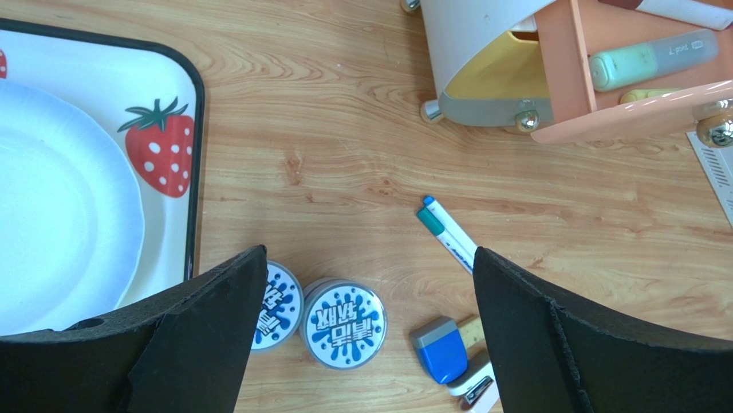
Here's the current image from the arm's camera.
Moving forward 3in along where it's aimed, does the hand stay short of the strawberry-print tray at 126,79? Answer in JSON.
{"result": true}
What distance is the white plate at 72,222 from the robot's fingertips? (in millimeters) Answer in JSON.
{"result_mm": 257}
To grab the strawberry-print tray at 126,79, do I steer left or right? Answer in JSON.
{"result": "left"}
